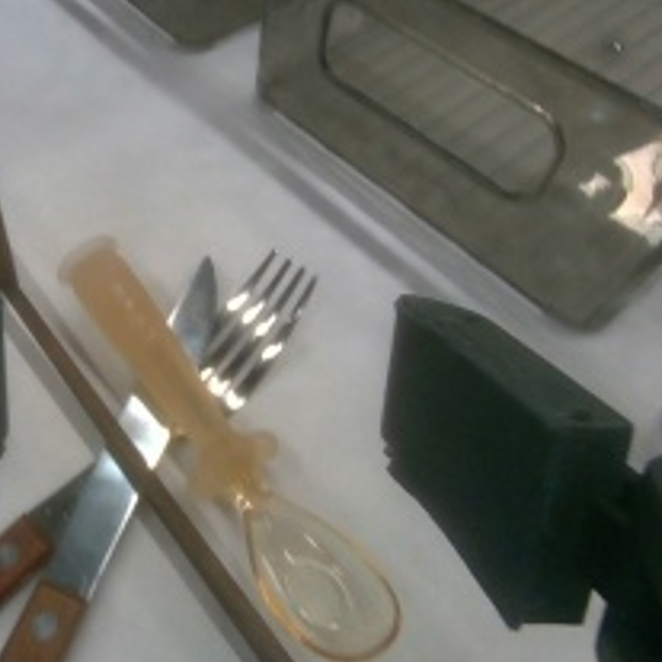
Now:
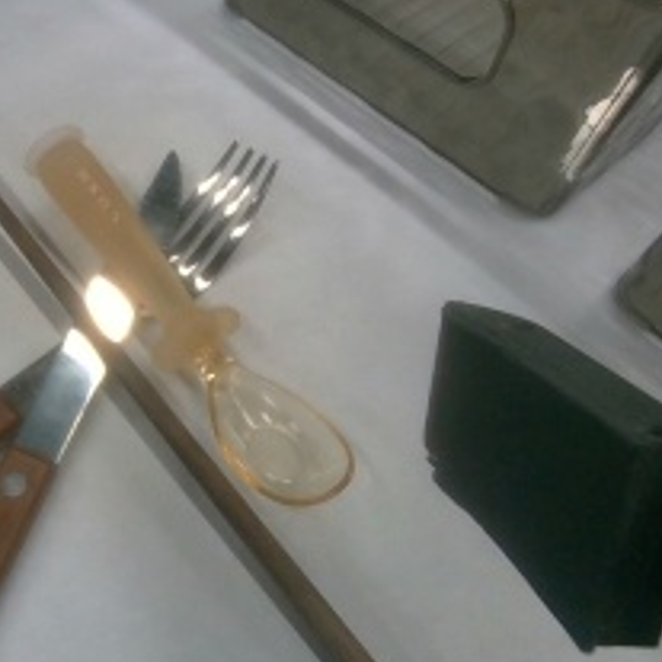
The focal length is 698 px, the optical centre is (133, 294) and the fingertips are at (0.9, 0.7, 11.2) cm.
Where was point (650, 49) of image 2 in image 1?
out of view
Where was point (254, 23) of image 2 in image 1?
[287, 117]
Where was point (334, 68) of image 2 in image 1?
[370, 167]
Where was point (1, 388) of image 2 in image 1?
[31, 514]
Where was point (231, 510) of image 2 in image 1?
[267, 653]
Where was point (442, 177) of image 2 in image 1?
[484, 285]
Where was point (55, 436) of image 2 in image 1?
[87, 569]
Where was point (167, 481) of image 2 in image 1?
[202, 620]
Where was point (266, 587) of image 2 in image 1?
out of view
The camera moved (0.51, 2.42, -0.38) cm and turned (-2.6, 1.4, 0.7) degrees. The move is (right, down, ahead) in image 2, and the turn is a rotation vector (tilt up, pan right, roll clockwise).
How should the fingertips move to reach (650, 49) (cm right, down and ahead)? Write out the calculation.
In image 1: out of view, so can't triangulate
Depth by eye ~ 16.0 cm
Right of the camera ~ 12.0 cm
Down from the camera ~ -5.7 cm
From the fingertips = (right, down, depth) - fingertips = (12.0, -5.7, 16.0) - (0.9, 0.7, 11.2) = (11.1, -6.4, 4.8) cm
Would closing now pinch that exact spot? no
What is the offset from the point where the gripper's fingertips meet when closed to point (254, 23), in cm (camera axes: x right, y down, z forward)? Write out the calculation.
In image 1: (287, 117)
Lens distortion: small
Corrected for the turn = (287, 117) rotated by (2.6, -1.4, -0.7) degrees = (269, 82)
Disparity in y = 82 - 23 = 59 px
Pixels from centre = 82 - 294 = -212 px
Depth = (focal length * move down - pixels from centre * move ahead) / disparity = (698 * 2.42 - (-212) * (-0.38)) / 59 = (1689.16 - 80.56) / 59 = 1608.6 / 59 = 27.3 cm
Right of the camera = (x - centre x) * depth / focal length = (254 - 133) * 27.3 / 698 = 4.7 cm
Down from the camera = (y - centre y) * depth / focal length = (23 - 294) * 27.3 / 698 = -10.6 cm
From the fingertips = (right, down, depth) - fingertips = (4.7, -10.6, 27.3) - (0.9, 0.7, 11.2) = (3.8, -11.3, 16.1) cm
Would closing now pinch that exact spot? no
